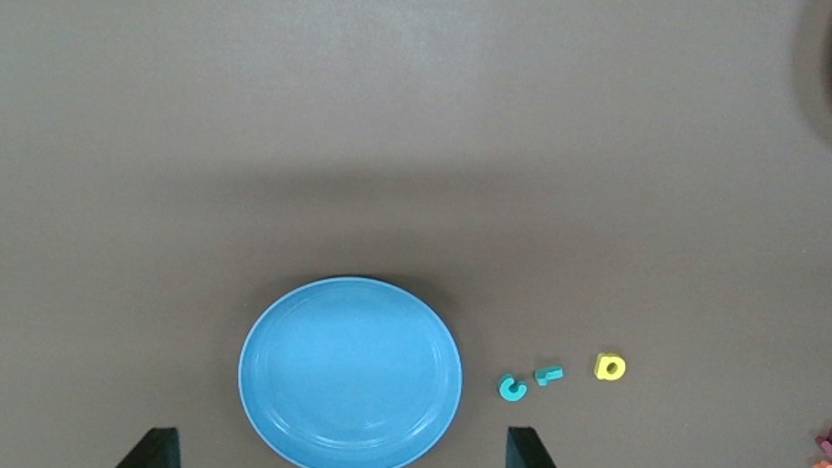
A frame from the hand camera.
fingertips to the blue plate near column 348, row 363, forward component along the gripper's pointing direction only? Answer: Roughly 33.6 cm.
